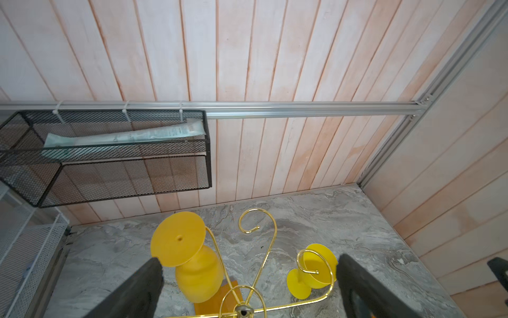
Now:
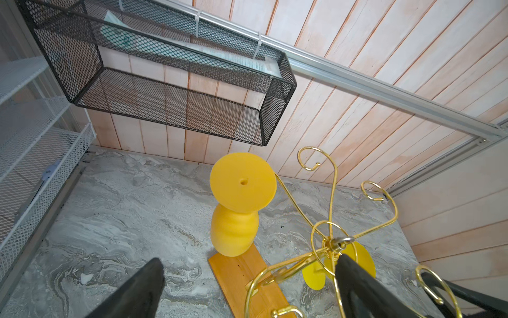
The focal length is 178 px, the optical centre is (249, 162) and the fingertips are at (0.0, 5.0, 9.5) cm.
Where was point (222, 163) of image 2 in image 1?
[161, 226]
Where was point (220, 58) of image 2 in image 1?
[142, 141]
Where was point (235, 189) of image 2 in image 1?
[174, 246]
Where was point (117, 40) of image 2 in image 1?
[57, 155]
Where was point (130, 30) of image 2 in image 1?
[65, 147]
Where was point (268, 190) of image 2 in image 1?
[198, 241]
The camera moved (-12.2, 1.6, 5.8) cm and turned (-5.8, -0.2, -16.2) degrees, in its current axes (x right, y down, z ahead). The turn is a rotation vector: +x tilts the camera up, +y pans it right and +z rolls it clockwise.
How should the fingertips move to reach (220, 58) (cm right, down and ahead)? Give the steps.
Match in image 1: (142, 141)
Lens distortion: small
With the camera's turn undone = (142, 141) rotated by (5.8, 0.2, 16.2) degrees = (153, 93)
Shift in x = 153 - 220 = -67 px
Pixels from centre = 153 - 249 = -96 px
Depth = (focal length * move right - pixels from centre * move ahead) / shift = (178 * (-12.2) - (-96) * 5.8) / (-67) = (-2171.6 - (-556.8)) / (-67) = -1614.8 / (-67) = 24.1 cm
Right of the camera: about -3.9 cm
Down from the camera: about -13.2 cm
From the fingertips = (right, down, depth) - fingertips = (-3.9, -13.2, 24.1) - (0.0, 5.0, 9.5) = (-3.9, -18.2, 14.6) cm
Would the fingertips close on that exact spot? no
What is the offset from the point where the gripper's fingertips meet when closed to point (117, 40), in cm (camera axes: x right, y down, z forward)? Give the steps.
Match in image 1: (57, 155)
Lens distortion: small
With the camera's turn undone = (57, 155) rotated by (5.8, 0.2, 16.2) degrees = (66, 83)
Shift in x = 66 - 117 = -51 px
Pixels from centre = 66 - 249 = -183 px
Depth = (focal length * move right - pixels from centre * move ahead) / shift = (178 * (-12.2) - (-183) * 5.8) / (-51) = (-2171.6 - (-1061.4)) / (-51) = -1110.2 / (-51) = 21.8 cm
Right of the camera: about -16.1 cm
Down from the camera: about -14.1 cm
From the fingertips = (right, down, depth) - fingertips = (-16.1, -14.1, 21.8) - (0.0, 5.0, 9.5) = (-16.1, -19.1, 12.3) cm
Would the fingertips close on that exact spot? no
